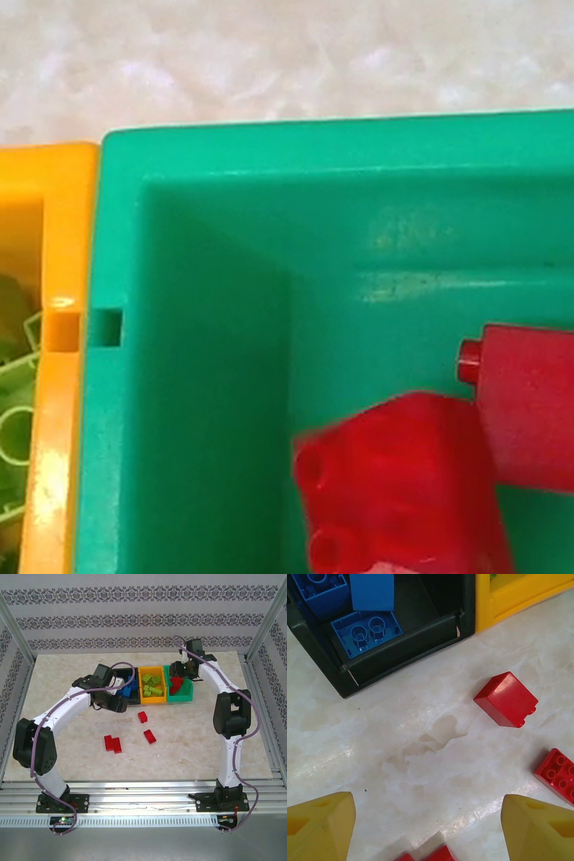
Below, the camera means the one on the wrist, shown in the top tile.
1. Depth of the green bin at pixel (479, 141) from the viewer? (Unit: m) Tell me briefly.
Approximately 0.119 m.
2. Straight-line distance, the spot at pixel (271, 405) to the green bin at pixel (479, 141)? (Unit: m) Tell me briefly.
Estimated: 0.094 m.
3. Who is nearer to the camera, the spot at pixel (515, 220) or the spot at pixel (547, 181)? Tell me briefly.
The nearer one is the spot at pixel (547, 181).
4. How big is the depth gap between the spot at pixel (271, 405) and the spot at pixel (553, 173)? (Unit: m) Tell me briefly.
0.075 m more distance.
5. Can you tell how far the spot at pixel (549, 493) is from the camera? (Unit: m) Tell me briefly.
0.175 m, roughly.
6. What's the range from the camera to the spot at pixel (422, 379)? (Unit: m) Tell me briefly.
0.189 m or so.
7. distance camera the spot at pixel (383, 173)
(Unit: m) Tell me briefly.
0.123 m from the camera.
